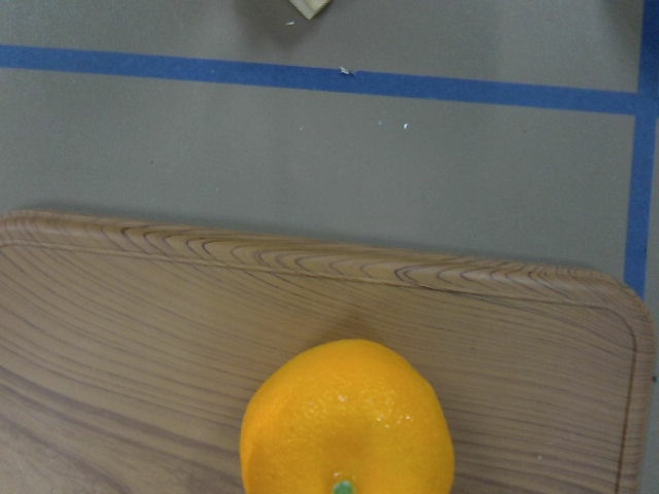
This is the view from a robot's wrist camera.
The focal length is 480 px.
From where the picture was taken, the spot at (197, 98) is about 8 inches away.
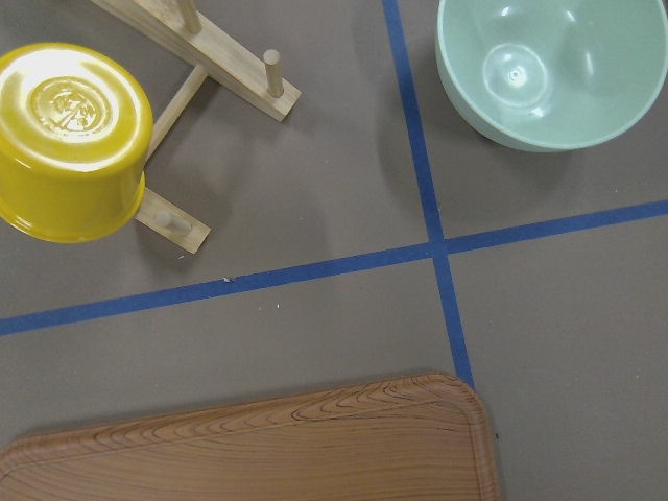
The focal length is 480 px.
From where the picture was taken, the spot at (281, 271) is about 12 inches away.
